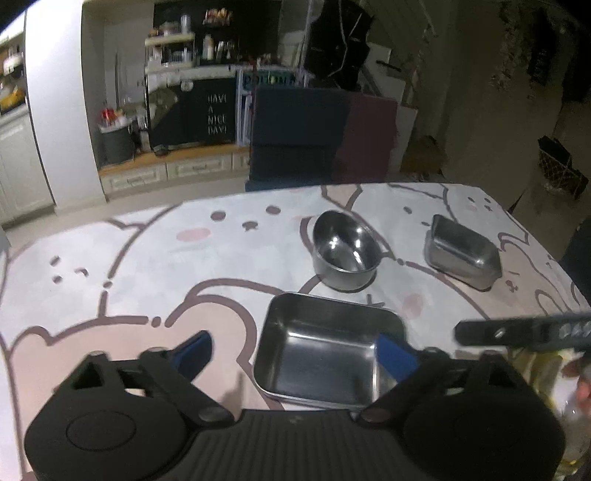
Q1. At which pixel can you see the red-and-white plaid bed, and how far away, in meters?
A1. No red-and-white plaid bed in view, so I can't say.

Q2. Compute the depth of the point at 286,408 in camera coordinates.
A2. 0.23 meters.

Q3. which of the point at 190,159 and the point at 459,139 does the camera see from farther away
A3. The point at 459,139.

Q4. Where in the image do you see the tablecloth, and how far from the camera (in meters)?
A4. 147,266, 0.32 meters

